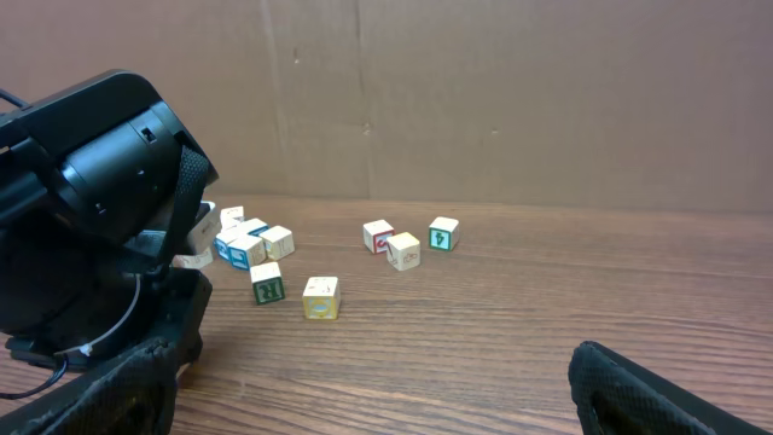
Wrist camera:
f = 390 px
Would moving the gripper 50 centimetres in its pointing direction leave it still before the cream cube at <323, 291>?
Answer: no
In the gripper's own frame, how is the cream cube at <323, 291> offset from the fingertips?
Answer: Go 59 millimetres left, 150 millimetres down and 239 millimetres forward.
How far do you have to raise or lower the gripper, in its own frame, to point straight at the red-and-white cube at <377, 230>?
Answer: It's 145 millimetres down.
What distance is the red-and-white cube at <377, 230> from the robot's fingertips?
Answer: The gap is 388 millimetres.
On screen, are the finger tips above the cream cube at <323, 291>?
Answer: No.
